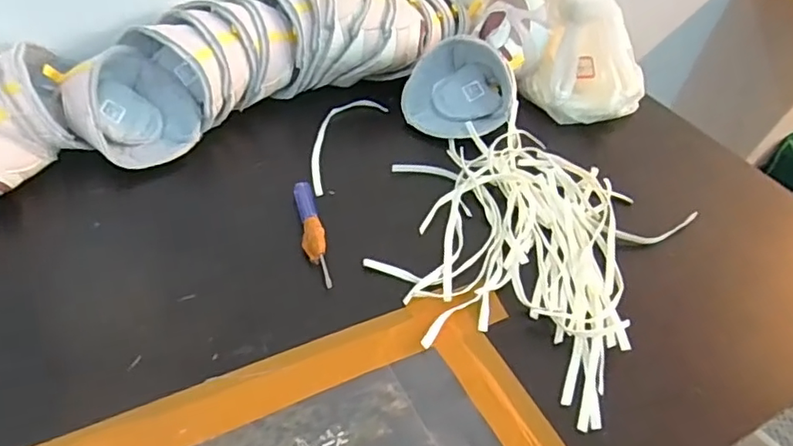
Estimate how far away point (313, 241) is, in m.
0.502
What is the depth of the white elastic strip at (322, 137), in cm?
61.2
